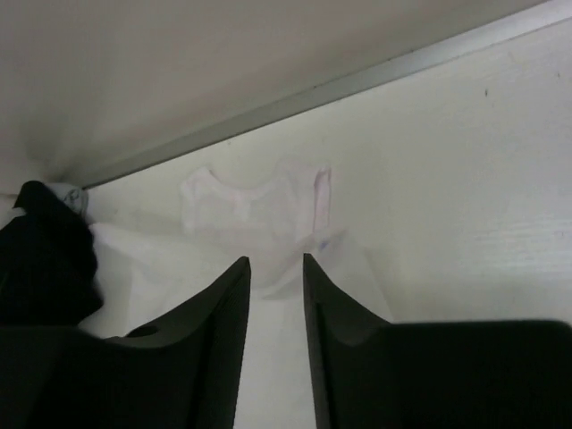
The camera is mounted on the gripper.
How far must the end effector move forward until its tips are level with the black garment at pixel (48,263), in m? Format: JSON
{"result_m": 0.17}

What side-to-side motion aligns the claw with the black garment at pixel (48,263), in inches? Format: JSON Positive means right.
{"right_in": -12}

